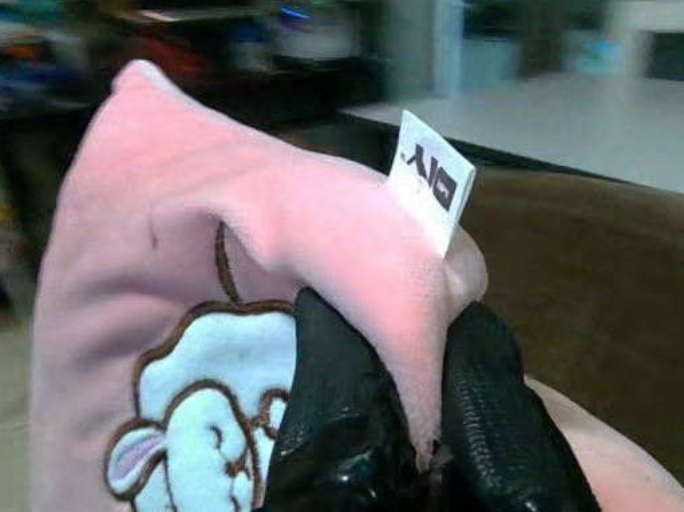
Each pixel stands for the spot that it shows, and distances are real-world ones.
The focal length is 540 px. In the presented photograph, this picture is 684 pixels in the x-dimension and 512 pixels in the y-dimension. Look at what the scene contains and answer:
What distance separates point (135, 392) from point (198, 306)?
0.102ft

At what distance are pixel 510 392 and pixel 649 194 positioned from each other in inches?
22.87

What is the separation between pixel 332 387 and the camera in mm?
64

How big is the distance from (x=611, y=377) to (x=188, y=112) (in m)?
0.44

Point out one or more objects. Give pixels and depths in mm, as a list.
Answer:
- white tag (431, 181): 82 mm

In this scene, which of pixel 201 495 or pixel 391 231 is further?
pixel 201 495

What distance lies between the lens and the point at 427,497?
6.1 centimetres

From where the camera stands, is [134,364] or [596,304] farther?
[596,304]

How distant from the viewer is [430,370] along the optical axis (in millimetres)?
67

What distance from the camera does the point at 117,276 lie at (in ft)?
0.46

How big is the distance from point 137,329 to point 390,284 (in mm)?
88

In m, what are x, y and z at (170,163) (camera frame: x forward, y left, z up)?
(0.147, 0.045, 0.025)

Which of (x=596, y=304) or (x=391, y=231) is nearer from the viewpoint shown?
(x=391, y=231)

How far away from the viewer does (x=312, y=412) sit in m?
0.06

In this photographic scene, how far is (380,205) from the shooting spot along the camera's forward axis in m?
0.09

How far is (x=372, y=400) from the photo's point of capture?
6.2 centimetres

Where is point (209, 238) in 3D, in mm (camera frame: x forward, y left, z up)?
(120, 29, 4)

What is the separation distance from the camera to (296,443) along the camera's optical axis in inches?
2.40
